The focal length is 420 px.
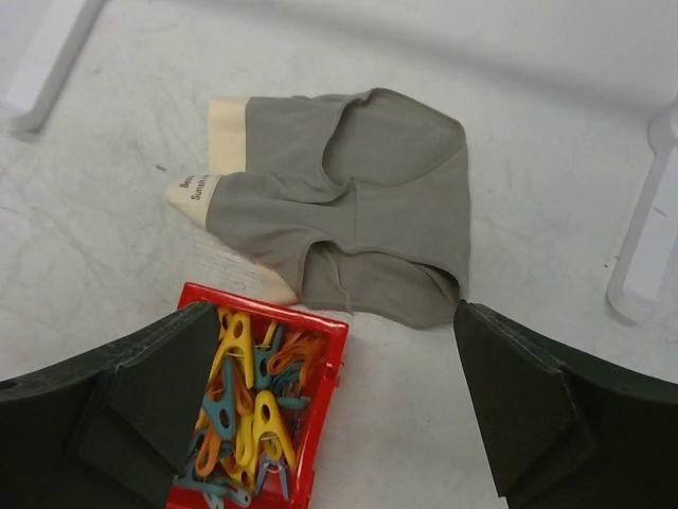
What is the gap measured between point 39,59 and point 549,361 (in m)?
0.49

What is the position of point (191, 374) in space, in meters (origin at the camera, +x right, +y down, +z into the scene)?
(-0.044, 0.037, 0.126)

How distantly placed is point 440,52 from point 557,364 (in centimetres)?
39.0

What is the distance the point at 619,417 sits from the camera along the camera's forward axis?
0.215 feet

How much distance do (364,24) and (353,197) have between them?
7.10 inches

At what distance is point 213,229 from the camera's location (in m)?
0.32

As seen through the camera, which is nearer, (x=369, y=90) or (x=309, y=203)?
(x=309, y=203)

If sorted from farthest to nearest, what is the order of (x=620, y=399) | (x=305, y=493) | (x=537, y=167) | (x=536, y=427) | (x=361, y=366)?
(x=537, y=167) → (x=361, y=366) → (x=305, y=493) → (x=536, y=427) → (x=620, y=399)

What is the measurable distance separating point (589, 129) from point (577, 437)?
1.304 feet

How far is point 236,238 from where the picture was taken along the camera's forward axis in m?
0.33

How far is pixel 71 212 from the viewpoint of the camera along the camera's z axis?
38.5cm

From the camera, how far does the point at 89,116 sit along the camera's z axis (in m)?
0.40

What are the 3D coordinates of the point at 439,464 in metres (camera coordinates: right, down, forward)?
(0.085, 0.176, 0.344)

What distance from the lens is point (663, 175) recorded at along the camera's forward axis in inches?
14.24

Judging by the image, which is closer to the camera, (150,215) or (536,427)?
(536,427)

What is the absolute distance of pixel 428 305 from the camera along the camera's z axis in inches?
14.32

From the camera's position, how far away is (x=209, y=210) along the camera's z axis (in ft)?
1.05

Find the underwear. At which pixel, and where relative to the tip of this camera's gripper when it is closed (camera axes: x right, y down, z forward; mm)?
[371, 202], offset (34, -65, 231)
